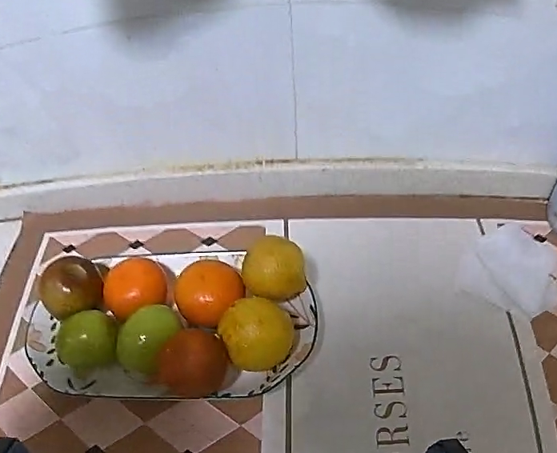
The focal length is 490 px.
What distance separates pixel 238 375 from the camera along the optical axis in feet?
1.334

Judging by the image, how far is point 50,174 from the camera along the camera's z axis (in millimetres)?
556

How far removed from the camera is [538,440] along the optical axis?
0.364 meters

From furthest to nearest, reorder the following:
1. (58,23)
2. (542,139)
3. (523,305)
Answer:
1. (542,139)
2. (523,305)
3. (58,23)

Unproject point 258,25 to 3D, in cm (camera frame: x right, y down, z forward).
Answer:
(-1.4, -18.9, 43.6)

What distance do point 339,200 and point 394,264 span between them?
0.109 metres

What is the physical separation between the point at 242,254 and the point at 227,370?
4.91 inches

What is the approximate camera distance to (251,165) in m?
0.554

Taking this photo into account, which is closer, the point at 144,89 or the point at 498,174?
the point at 144,89

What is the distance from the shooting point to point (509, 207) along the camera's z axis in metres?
0.560

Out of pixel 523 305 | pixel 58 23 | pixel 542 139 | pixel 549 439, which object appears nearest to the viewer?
pixel 549 439

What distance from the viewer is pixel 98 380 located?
0.406 m

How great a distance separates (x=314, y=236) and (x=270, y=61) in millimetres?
191

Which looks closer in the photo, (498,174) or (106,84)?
(106,84)

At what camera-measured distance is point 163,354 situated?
1.185 feet

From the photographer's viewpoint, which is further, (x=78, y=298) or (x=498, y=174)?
(x=498, y=174)

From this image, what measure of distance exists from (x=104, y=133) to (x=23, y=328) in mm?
230

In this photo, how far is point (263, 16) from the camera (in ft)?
1.408

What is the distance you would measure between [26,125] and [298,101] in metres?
0.299

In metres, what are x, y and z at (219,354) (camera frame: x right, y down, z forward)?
(-0.045, 0.098, 0.368)

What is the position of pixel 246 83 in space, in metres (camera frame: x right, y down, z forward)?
(-0.029, -0.144, 0.483)

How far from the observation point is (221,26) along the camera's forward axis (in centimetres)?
43.5

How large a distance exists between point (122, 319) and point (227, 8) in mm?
302
